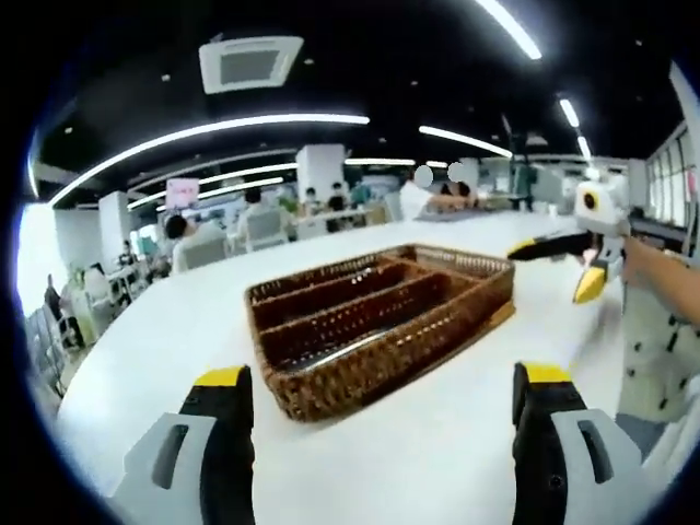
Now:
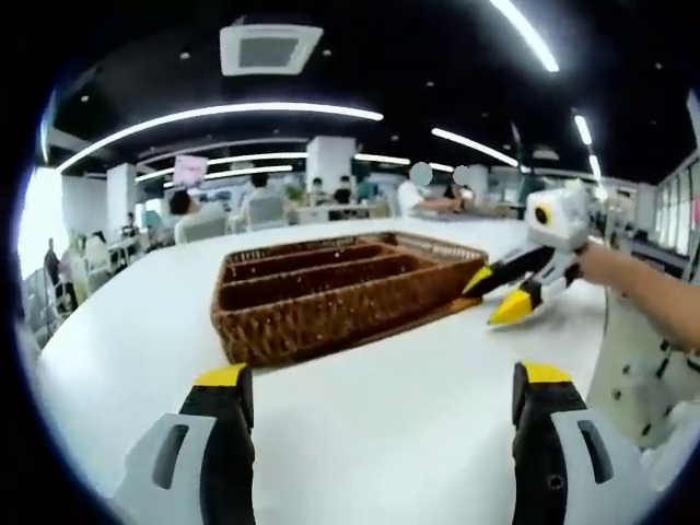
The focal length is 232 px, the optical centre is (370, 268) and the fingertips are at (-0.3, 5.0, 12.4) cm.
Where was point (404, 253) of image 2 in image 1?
[434, 270]
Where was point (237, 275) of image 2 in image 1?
[267, 314]
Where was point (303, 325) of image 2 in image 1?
[367, 370]
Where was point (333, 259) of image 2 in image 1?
[363, 286]
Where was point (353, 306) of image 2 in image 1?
[411, 342]
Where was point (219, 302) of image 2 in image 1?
[265, 356]
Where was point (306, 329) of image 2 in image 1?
[369, 373]
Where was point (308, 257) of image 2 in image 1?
[335, 284]
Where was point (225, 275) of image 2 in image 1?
[255, 316]
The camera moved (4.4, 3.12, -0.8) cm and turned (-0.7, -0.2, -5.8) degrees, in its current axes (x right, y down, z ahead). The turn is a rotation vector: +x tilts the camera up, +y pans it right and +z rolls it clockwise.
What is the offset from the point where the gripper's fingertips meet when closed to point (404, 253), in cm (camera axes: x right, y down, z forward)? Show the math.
Match in image 1: (434, 270)
Lens distortion: too large to triangulate
Depth ≈ 32.9 cm
Right of the camera = (x - centre x) × depth / focal length = (404 - 370) × 32.9 / 232 = 4.8 cm
Down from the camera = (y - centre y) × depth / focal length = (253 - 268) × 32.9 / 232 = -2.1 cm
From the fingertips = (right, down, depth) - fingertips = (4.8, -2.1, 32.9) - (-0.3, 5.0, 12.4) = (5.1, -7.1, 20.5) cm
If I closed now, would that point be between the fingertips? no
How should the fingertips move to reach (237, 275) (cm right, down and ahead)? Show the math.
Match in image 1: (267, 314)
Lens distortion: too large to triangulate
Depth ≈ 28.5 cm
Right of the camera ≈ -18.6 cm
Down from the camera ≈ 0.9 cm
From the fingertips = (right, down, depth) - fingertips = (-18.6, 0.9, 28.5) - (-0.3, 5.0, 12.4) = (-18.3, -4.1, 16.1) cm
If I closed now, would that point be between the fingertips? no
